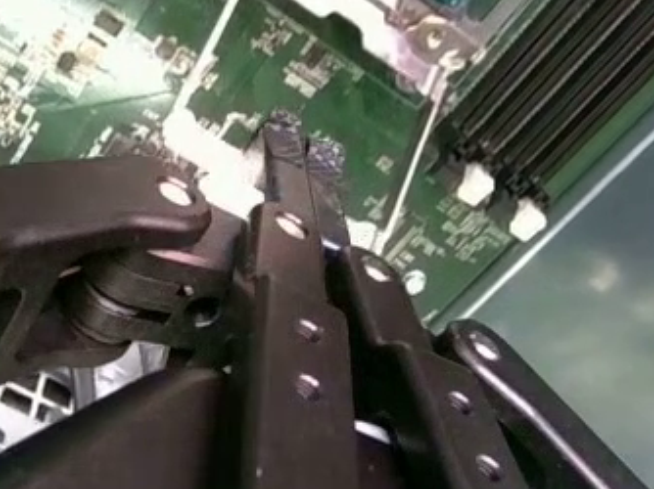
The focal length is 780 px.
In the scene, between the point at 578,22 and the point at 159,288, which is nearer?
the point at 159,288

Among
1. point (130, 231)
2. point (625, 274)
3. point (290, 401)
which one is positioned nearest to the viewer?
point (290, 401)

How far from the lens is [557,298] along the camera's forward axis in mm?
230

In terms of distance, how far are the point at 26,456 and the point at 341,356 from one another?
0.041 meters

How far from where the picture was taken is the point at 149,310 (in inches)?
4.33

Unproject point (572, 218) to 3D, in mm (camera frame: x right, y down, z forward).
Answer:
(72, -8, 241)

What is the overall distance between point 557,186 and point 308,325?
0.537ft

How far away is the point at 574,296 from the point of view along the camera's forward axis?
0.739ft

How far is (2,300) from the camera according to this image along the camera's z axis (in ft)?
0.299

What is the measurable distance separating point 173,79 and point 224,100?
0.015 m

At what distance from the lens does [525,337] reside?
0.232 m

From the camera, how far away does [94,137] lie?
21.7 centimetres

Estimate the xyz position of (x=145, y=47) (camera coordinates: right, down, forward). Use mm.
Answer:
(-49, -53, 205)

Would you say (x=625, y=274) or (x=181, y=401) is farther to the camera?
(x=625, y=274)

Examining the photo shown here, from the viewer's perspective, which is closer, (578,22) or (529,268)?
(578,22)

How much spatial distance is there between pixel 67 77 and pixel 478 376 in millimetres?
144

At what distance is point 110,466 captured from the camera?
6.9cm

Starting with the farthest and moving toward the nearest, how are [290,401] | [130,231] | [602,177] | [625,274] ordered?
[602,177] → [625,274] → [130,231] → [290,401]

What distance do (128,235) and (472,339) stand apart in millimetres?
57

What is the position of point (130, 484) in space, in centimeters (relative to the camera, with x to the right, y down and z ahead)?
(-1.8, 2.1, 6.8)

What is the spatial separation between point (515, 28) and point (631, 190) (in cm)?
5.6

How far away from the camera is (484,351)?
12.4 centimetres

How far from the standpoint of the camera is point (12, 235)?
0.083 m
